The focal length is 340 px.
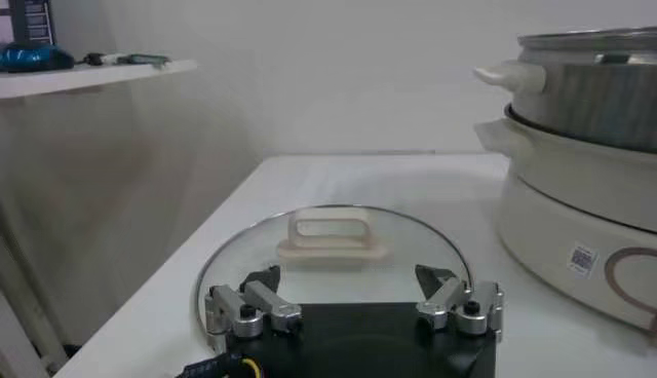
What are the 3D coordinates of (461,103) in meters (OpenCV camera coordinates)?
(0.259, -0.178, 0.658)

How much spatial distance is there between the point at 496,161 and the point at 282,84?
1.467 feet

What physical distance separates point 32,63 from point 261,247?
14.77 inches

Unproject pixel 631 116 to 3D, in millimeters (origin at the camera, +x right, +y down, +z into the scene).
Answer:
(199, -51, 220)

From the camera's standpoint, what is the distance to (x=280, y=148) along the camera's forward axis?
75.8 cm

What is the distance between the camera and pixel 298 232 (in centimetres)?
34.9

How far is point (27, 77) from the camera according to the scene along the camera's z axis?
0.324 meters

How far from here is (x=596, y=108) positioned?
237 mm

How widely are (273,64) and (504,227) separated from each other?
1.749 ft

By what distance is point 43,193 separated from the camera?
36.40 inches

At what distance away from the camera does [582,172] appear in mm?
255

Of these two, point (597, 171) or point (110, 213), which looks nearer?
point (597, 171)

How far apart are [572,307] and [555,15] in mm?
522

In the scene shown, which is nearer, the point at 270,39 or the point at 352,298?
the point at 352,298

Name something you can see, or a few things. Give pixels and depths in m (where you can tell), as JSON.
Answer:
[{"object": "glass cover", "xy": [334, 252]}, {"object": "small side table", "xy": [92, 75], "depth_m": 0.393}, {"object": "shiny steamer", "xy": [607, 93], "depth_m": 0.229}]

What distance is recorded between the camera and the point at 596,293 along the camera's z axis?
26.5 cm

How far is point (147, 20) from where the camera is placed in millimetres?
693

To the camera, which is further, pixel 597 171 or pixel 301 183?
pixel 301 183
